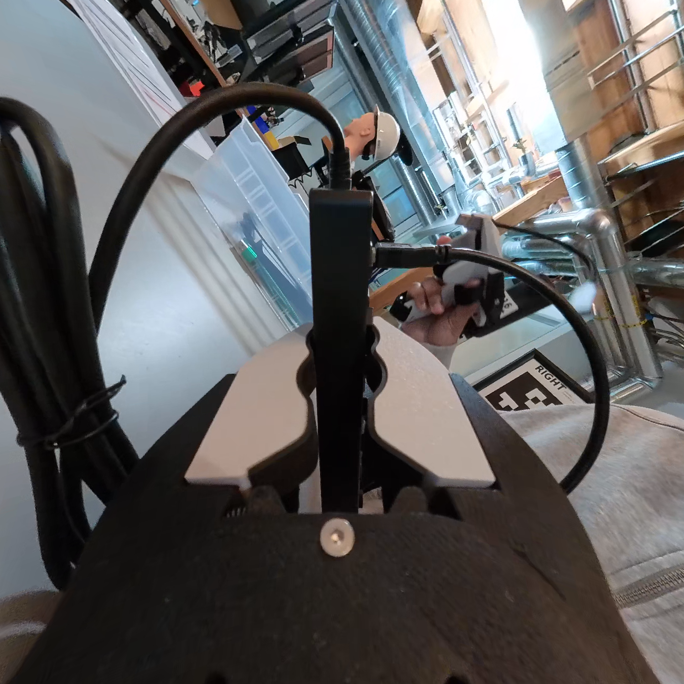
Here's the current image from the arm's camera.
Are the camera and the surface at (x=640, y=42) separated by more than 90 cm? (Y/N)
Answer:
Y
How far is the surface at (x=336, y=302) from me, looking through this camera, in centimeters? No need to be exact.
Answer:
It's 10 cm away.
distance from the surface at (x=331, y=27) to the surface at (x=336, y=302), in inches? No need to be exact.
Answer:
58 in or so.
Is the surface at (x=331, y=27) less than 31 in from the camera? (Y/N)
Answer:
N
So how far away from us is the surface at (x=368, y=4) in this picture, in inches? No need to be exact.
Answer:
Roughly 161 in from the viewpoint.
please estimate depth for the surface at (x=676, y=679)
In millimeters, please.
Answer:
It's 163 mm away.
